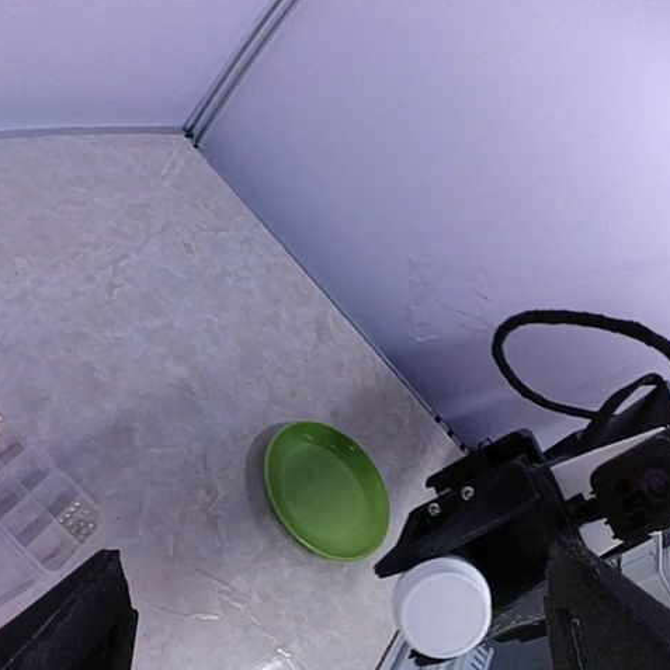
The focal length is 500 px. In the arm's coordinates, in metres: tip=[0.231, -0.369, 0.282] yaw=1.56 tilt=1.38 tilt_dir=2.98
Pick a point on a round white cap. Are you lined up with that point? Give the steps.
Round white cap: pixel (440, 599)
Where the gripper would land, going straight down: below the image
Offset right in the image ≈ 0.052 m
Offset up in the image ≈ 0.010 m
Image right, in the arm's axes = (cos(yaw), sin(yaw)) = (cos(1.56), sin(1.56)) = (0.011, 1.000)
Image up, in the arm's axes = (-sin(yaw), cos(yaw)) = (-1.000, 0.011)
Move = offset right × image right + offset up × image up = 0.052 × (0.011, 1.000) + 0.010 × (-1.000, 0.011) = (-0.009, 0.052) m
Target = tip + move = (0.231, -0.369) + (-0.009, 0.052) = (0.222, -0.317) m
Distance to move = √((-0.009)² + 0.052²) = 0.053 m
Lined up (within 0.02 m)? 0.053 ≥ 0.02, so no
